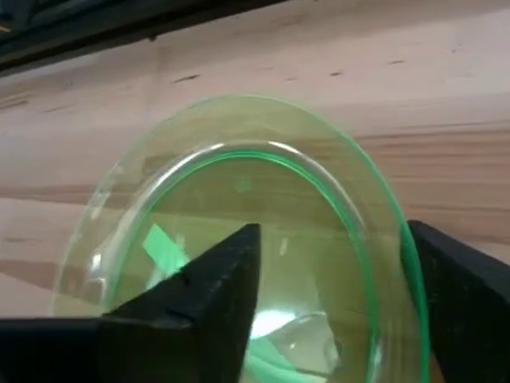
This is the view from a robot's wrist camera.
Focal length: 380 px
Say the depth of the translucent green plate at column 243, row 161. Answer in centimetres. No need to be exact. 14
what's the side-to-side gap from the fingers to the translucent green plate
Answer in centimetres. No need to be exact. left: 3
